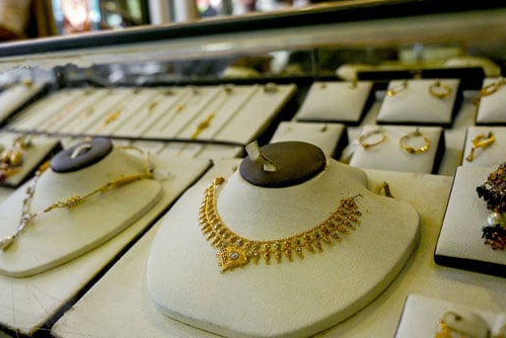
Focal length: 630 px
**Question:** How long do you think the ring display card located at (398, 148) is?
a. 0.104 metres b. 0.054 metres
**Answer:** a

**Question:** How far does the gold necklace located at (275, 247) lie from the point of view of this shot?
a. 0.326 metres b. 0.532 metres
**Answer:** b

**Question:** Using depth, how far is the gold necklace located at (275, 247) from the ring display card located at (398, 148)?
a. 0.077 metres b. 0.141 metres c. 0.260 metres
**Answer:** c

